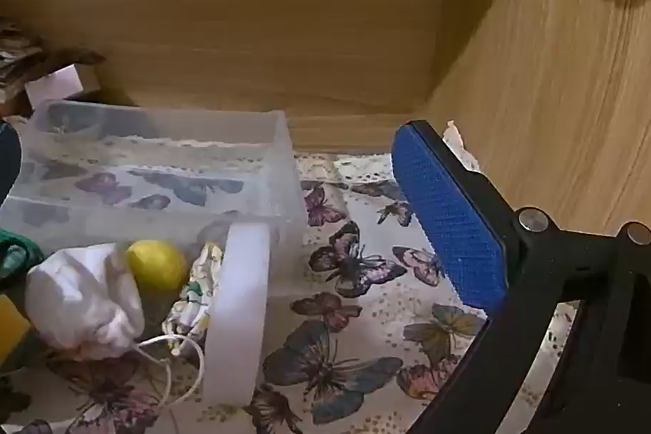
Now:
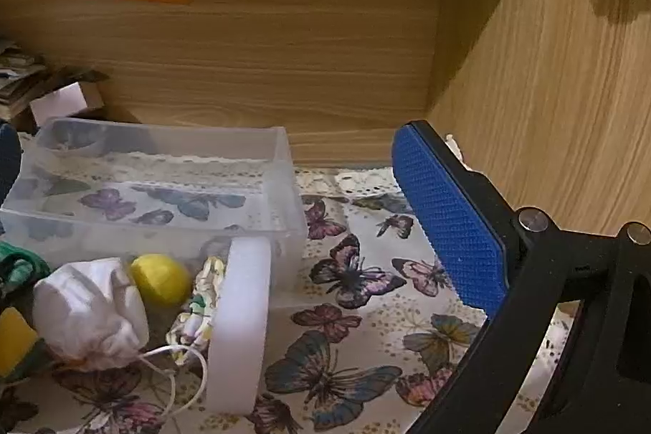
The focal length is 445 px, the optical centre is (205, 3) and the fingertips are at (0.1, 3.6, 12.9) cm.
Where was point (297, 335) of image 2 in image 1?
[297, 324]
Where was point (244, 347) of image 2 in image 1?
[242, 337]
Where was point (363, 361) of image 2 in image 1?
[363, 352]
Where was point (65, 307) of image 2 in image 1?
[59, 295]
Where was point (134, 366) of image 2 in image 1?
[129, 356]
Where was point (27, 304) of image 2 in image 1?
[20, 292]
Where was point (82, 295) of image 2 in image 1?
[76, 283]
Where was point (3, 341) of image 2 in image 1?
out of view
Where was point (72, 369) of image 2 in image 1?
[67, 358]
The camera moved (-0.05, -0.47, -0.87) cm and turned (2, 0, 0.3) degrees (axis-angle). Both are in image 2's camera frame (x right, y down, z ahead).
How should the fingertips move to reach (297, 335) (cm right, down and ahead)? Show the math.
Match in image 1: (297, 324)
Lens distortion: too large to triangulate
Estimated depth ~ 26.3 cm
Right of the camera ~ 7.1 cm
Down from the camera ~ 25.3 cm
Offset = (right, down, depth) - fingertips = (7.1, 25.3, 26.3) - (0.1, 3.6, 12.9) = (7.0, 21.7, 13.4) cm
If I closed now, would that point be between the fingertips? no
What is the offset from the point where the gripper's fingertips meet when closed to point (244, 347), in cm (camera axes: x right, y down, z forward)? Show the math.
Match in image 1: (242, 337)
Lens distortion: too large to triangulate
Estimated depth ~ 18.6 cm
Right of the camera ~ 2.1 cm
Down from the camera ~ 18.6 cm
Offset = (right, down, depth) - fingertips = (2.1, 18.6, 18.6) - (0.1, 3.6, 12.9) = (2.0, 15.0, 5.7) cm
If I closed now, would that point be between the fingertips? no
